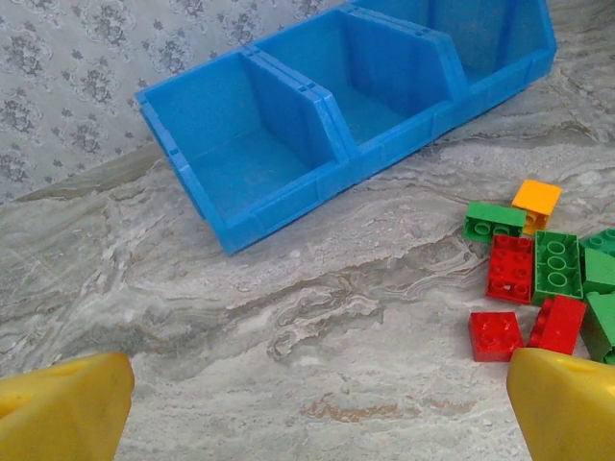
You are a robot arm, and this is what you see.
If the green lego at x=599, y=322 rolls and bumps the red lego at x=496, y=338, does the red lego at x=496, y=338 get pushed right or left as the camera sees it? Format: JSON
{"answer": "left"}
Swinging the camera to the left, is the green lego at x=599, y=322 lost from view later or earlier than the middle of the current shot? Format: JSON
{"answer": "earlier"}
If the green brick at x=487, y=220 were pushed sideways toward the image's middle, would it go left or right? Format: JSON
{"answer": "left"}
